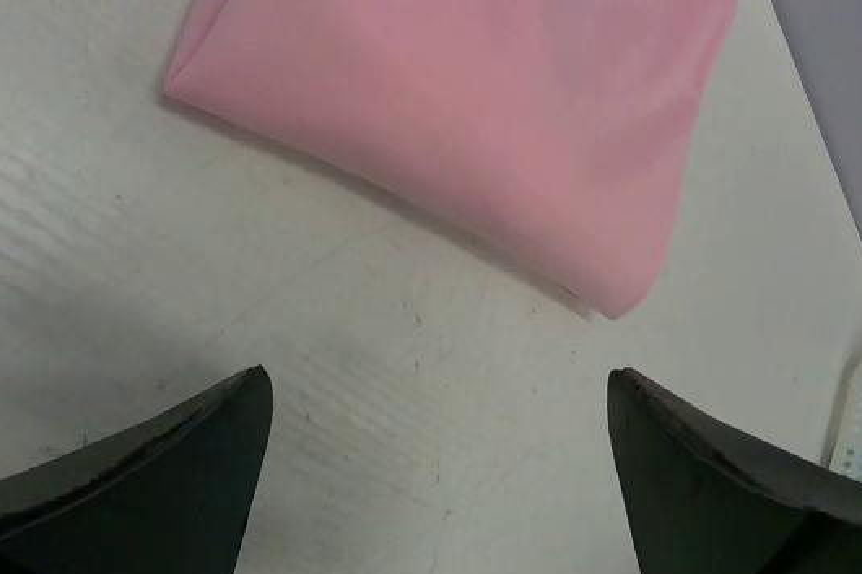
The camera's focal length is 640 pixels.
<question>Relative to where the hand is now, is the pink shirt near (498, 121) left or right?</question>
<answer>right</answer>
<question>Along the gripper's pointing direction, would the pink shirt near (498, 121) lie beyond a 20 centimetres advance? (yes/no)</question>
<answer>no</answer>
